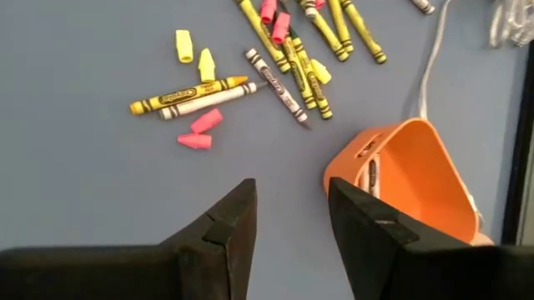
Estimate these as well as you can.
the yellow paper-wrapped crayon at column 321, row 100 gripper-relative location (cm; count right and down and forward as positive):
[3.9, -1.0, 15.7]
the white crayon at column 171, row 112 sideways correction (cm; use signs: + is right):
-8.2
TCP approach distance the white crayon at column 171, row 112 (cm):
10.3
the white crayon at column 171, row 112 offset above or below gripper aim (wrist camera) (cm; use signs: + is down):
-1.1
